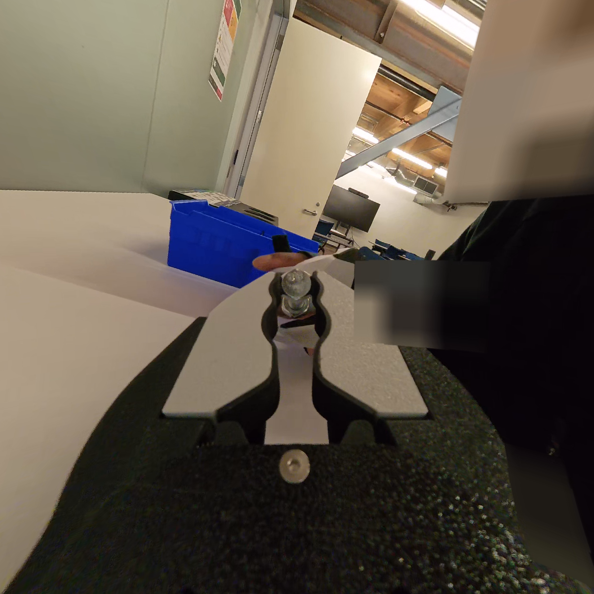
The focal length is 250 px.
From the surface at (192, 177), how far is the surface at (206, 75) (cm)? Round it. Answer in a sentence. Measured in 3D, the distance from the surface at (192, 177) to the surface at (206, 75) is 45 cm.
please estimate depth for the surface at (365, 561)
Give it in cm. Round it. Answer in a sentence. The image puts the surface at (365, 561) at a depth of 4 cm.
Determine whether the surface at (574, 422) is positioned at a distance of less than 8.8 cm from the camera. No.
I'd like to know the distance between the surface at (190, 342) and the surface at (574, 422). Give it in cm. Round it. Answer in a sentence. From the surface at (190, 342) to the surface at (574, 422) it is 31 cm.
